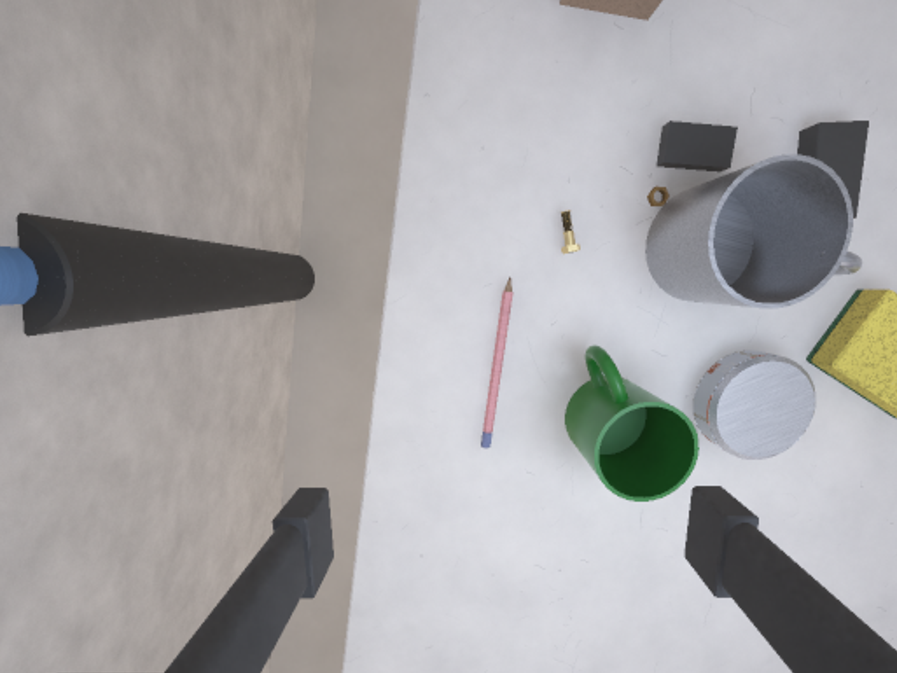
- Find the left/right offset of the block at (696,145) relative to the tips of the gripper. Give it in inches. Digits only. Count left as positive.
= -5.9
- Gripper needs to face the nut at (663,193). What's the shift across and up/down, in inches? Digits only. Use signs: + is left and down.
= [-5.3, -5.0]
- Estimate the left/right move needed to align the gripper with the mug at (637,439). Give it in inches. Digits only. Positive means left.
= -5.1
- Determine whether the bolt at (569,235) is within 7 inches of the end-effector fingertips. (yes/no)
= No.
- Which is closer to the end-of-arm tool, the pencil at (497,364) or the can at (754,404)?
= pencil
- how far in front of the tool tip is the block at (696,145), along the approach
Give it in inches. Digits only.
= 10.7
